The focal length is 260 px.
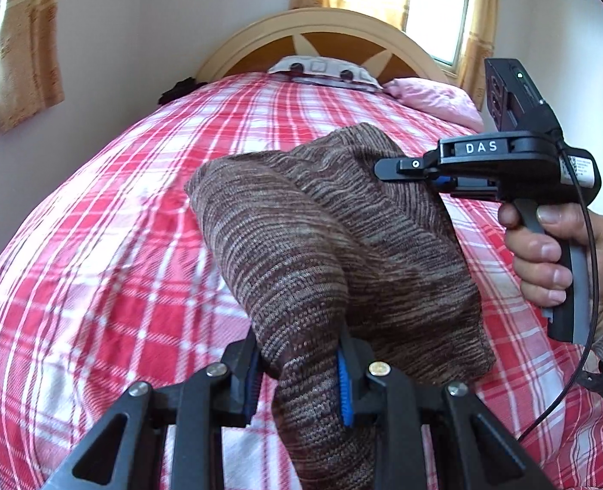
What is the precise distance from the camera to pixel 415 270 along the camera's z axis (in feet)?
0.498

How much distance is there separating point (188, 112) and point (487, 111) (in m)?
2.230

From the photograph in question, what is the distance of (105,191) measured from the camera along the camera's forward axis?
0.324 m

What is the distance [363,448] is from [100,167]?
22.25 inches

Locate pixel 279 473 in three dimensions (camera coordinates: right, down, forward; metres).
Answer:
(-0.013, 0.145, 0.120)

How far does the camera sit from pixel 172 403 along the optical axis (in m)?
0.062

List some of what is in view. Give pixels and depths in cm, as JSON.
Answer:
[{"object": "wooden headboard", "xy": [327, 42], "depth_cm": 133.7}, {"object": "red plaid bed", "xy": [113, 261], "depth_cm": 22.0}, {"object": "pink pillow", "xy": [435, 96], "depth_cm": 117.6}, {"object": "brown striped knit garment", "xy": [306, 235], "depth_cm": 11.8}, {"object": "patterned pillow", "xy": [323, 70], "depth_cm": 120.8}]

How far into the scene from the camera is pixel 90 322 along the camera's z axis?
0.165m

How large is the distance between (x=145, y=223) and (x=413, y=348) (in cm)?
29.7

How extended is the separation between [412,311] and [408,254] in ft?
0.133

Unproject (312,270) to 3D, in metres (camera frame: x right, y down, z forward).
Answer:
(0.004, 0.010, 0.104)

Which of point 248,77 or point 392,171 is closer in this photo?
point 392,171

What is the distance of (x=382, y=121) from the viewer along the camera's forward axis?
79.2cm

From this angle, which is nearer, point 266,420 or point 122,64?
point 266,420

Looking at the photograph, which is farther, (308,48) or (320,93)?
(308,48)

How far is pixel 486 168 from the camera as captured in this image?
0.410 feet

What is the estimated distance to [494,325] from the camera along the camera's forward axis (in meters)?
0.222

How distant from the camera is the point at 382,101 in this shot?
111.6cm
